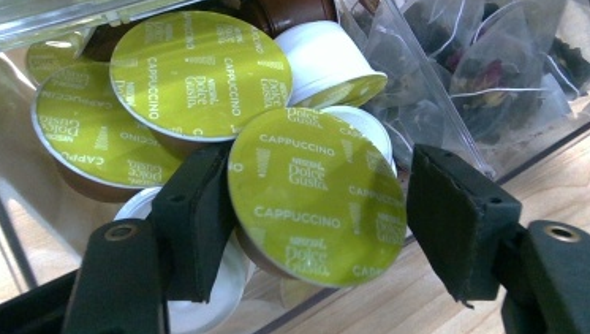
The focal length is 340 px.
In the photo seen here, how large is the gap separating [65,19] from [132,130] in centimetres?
3.7

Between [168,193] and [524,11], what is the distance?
194 millimetres

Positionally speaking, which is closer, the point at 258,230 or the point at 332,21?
the point at 258,230

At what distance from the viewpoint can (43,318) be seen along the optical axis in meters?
0.061

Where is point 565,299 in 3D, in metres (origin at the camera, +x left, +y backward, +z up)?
(-0.041, -0.051, -0.020)

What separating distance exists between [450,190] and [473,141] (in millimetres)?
69

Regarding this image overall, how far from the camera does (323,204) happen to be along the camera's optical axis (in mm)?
78

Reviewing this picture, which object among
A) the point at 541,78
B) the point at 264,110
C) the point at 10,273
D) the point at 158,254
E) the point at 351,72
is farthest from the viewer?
the point at 10,273

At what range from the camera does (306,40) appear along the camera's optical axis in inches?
4.78

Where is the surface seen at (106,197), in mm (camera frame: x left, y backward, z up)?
(63, -115, -10)

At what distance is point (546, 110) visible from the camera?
144 millimetres

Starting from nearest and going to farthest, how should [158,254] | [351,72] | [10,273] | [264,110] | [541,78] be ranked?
[158,254], [264,110], [351,72], [541,78], [10,273]

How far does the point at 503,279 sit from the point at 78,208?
0.449 feet

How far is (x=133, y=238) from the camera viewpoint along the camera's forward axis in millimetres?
64

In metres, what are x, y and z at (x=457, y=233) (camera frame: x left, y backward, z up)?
(-0.036, -0.075, -0.015)

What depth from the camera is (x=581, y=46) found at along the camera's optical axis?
17.3 centimetres

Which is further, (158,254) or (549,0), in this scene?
(549,0)

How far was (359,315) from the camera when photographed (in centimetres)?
15.9

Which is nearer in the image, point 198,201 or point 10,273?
point 198,201

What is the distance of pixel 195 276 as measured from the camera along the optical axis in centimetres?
6.8

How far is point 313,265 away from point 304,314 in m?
0.101

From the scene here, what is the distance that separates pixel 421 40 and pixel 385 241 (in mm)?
132

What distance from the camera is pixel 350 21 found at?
145 millimetres
